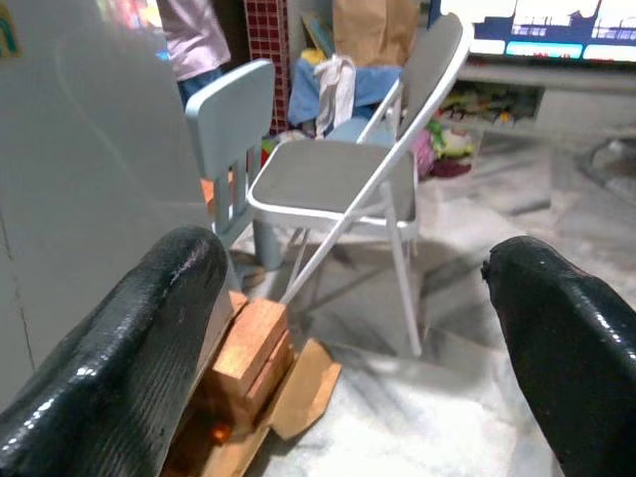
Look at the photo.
1. is the spot at pixel (111,121) further away than 20 cm from cam
Answer yes or no.
Yes.
2. is the spot at pixel (468,349) behind the spot at pixel (46,251) depth-wise
Answer yes or no.
Yes.
3. depth of the spot at pixel (239,308)
Answer in cm. A rough figure will do.
89 cm.
4. Guess how far the spot at pixel (405,380) is from the lens. Answer in cm. A rough figure will do.
94 cm.
5. Depth order question: does the spot at pixel (10,310) come after the spot at pixel (510,397) going away from the camera? Answer yes or no.
No.
6. Find the real distance, not the image one, between the spot at pixel (111,121) and the spot at pixel (405,380). Answer in cm. A rough figure will do.
79 cm.
7. Please estimate how far the spot at pixel (468,349) lies from the spot at pixel (510,397). Answer in cm. A rough figure will do.
14 cm.
